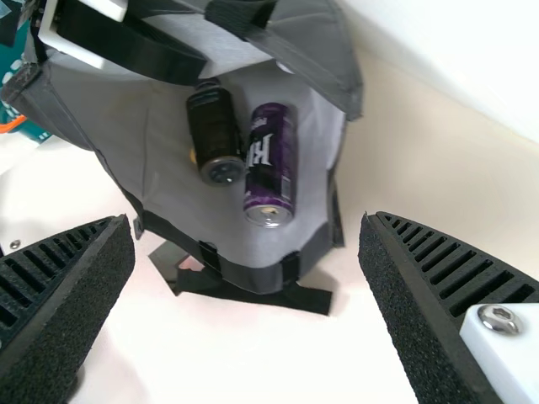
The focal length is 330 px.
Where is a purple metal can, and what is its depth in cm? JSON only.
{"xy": [272, 157], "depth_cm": 37.9}
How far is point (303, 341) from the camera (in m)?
0.35
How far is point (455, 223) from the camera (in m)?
0.37
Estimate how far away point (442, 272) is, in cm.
8.1
